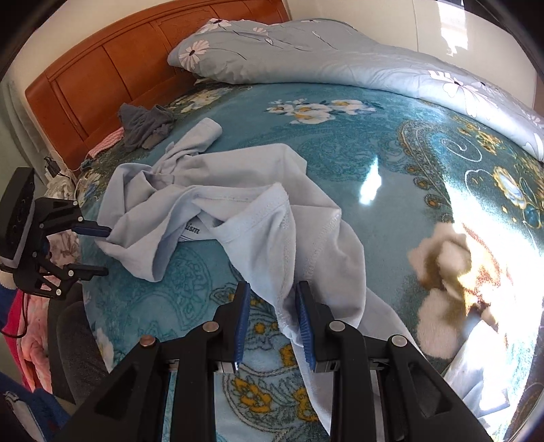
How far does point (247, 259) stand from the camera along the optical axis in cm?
13.2

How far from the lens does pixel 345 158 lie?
227mm

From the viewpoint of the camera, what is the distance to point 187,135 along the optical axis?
319 mm

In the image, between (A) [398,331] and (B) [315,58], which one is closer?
(A) [398,331]

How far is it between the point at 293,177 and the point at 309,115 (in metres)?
0.223

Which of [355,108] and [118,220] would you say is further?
[355,108]

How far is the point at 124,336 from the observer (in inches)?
6.21

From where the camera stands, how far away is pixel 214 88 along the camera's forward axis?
26.88 inches

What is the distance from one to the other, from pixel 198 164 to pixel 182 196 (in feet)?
0.260

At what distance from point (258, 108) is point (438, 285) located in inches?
18.02

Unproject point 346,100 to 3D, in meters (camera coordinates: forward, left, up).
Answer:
(0.340, -0.154, 0.271)

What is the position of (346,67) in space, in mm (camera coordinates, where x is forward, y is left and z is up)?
(362, -184, 404)

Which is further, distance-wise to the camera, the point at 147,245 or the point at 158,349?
the point at 147,245

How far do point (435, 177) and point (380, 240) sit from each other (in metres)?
0.123

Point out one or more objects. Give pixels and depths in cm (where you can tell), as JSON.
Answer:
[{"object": "grey garment", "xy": [146, 124], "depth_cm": 45.8}, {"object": "beige plush toy", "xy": [442, 258], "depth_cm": 12.6}, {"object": "pale floral duvet", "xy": [340, 58]}, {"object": "wooden headboard", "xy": [102, 68]}]

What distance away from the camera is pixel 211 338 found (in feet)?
0.231

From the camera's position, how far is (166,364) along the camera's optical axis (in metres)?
0.062

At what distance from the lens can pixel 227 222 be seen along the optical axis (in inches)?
5.19
